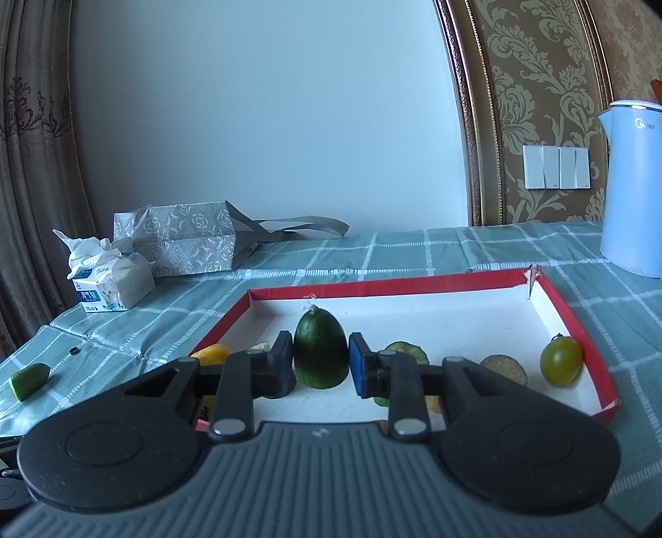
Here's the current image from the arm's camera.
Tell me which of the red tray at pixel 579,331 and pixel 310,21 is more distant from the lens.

Pixel 310,21.

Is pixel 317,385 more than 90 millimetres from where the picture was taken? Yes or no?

Yes.

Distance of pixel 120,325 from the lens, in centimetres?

38.1 centimetres.

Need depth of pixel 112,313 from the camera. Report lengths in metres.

0.432 metres.

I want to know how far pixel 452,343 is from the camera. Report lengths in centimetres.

24.2 centimetres.

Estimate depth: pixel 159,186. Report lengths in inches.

33.5 inches.

